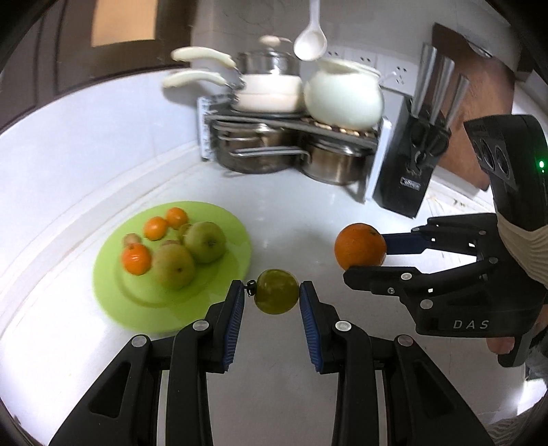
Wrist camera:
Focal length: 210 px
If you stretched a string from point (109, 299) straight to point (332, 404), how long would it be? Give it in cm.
25.7 cm.

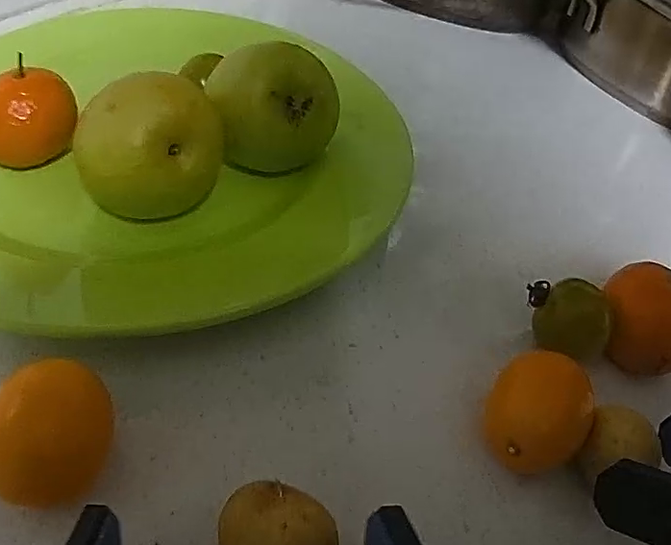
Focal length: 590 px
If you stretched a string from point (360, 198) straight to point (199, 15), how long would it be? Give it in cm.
15.9 cm.

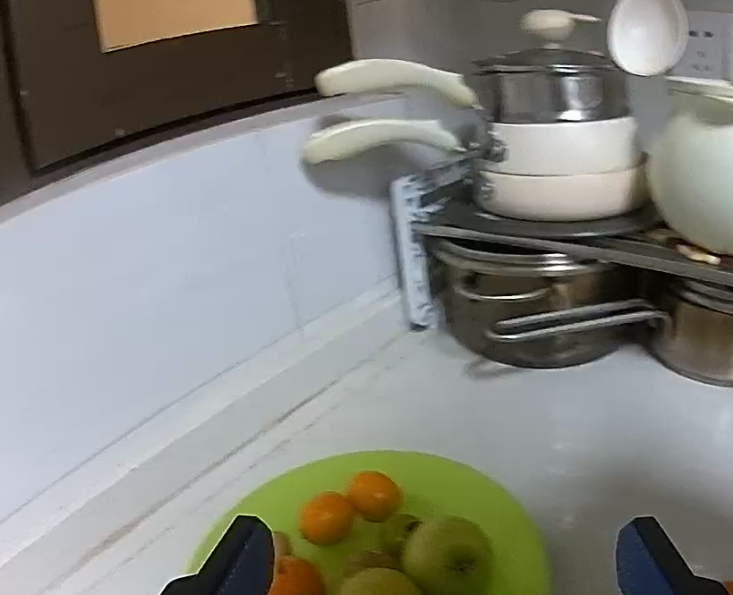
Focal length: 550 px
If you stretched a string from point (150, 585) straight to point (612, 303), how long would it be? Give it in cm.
42.6 cm.

